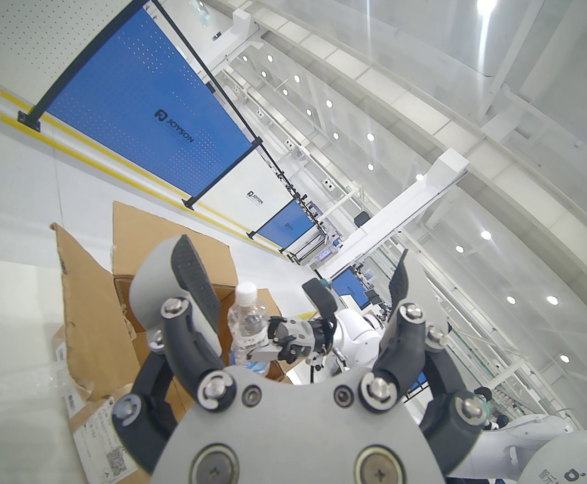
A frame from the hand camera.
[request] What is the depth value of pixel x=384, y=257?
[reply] Approx. 970 centimeters.
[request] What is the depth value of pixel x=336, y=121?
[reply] Approx. 985 centimeters.
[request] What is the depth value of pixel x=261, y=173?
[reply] Approx. 294 centimeters.
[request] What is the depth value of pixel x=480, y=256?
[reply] Approx. 822 centimeters.
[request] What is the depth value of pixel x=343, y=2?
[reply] Approx. 688 centimeters.
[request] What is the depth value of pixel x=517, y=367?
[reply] Approx. 690 centimeters.
